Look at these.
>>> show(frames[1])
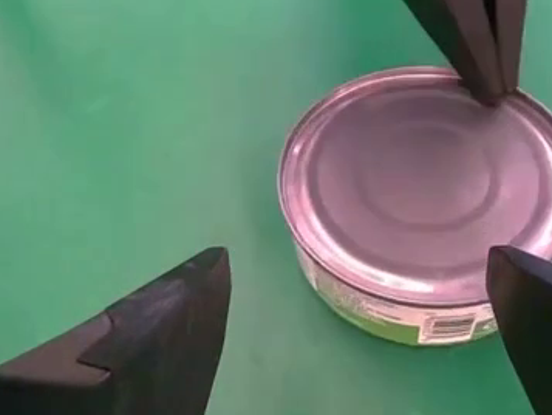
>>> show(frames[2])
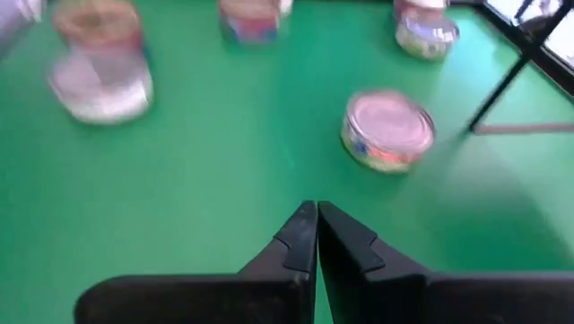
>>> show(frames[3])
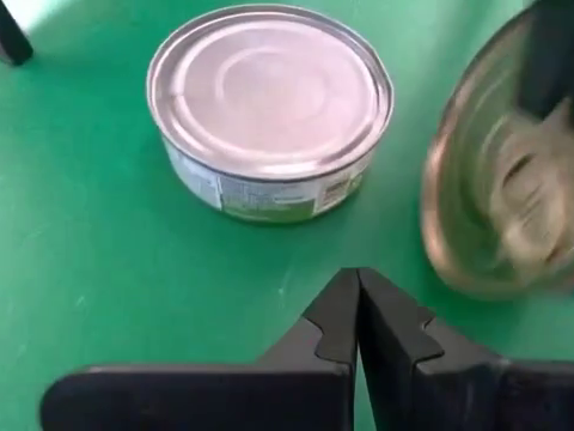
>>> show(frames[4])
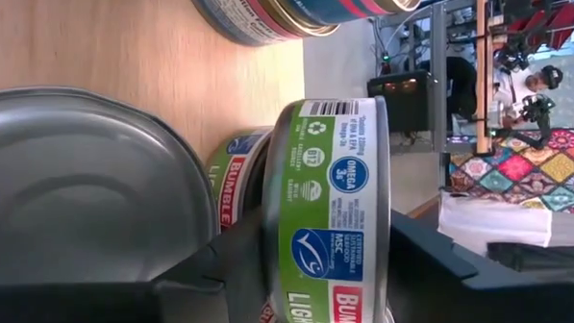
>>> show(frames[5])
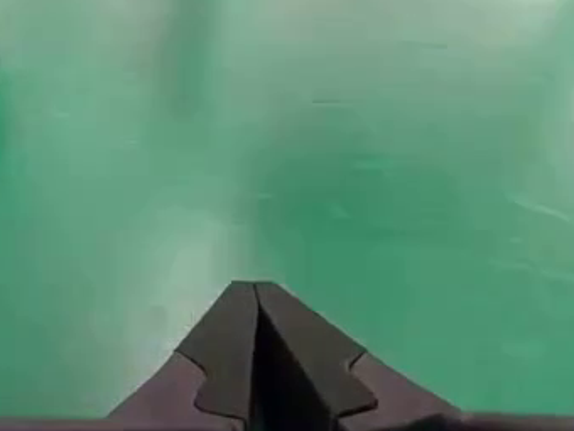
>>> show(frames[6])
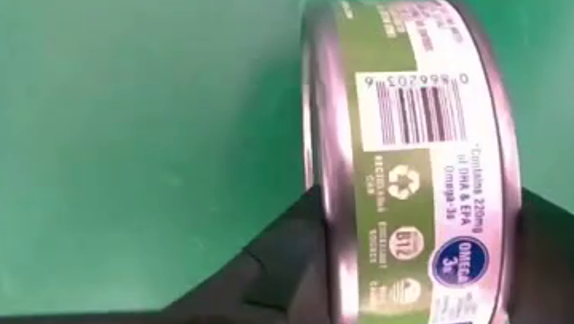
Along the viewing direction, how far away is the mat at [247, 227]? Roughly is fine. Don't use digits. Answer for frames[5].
Thirteen centimetres

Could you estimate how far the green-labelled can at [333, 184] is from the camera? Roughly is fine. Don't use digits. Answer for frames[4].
Eight centimetres

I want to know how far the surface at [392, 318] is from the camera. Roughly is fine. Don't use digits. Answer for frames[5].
Twelve centimetres

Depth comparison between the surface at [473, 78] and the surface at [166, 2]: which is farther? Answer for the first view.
The surface at [166, 2]

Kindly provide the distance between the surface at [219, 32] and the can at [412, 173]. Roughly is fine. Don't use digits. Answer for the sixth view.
Ten centimetres

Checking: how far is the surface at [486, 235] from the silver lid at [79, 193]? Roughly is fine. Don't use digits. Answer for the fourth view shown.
Four hundred sixty-five centimetres

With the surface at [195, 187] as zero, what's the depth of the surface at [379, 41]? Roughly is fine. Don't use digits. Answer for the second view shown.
Twenty centimetres

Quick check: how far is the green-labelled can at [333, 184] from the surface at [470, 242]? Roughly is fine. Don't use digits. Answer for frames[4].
Four hundred fifty-eight centimetres

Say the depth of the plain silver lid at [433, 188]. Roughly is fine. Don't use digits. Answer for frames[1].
Thirteen centimetres

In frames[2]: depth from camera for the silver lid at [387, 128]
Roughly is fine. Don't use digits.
Twenty-seven centimetres

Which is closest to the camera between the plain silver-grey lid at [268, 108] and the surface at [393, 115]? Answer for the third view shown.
The plain silver-grey lid at [268, 108]

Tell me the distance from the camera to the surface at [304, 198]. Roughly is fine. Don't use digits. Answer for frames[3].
Thirteen centimetres

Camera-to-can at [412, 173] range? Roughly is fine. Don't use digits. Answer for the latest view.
Eight centimetres

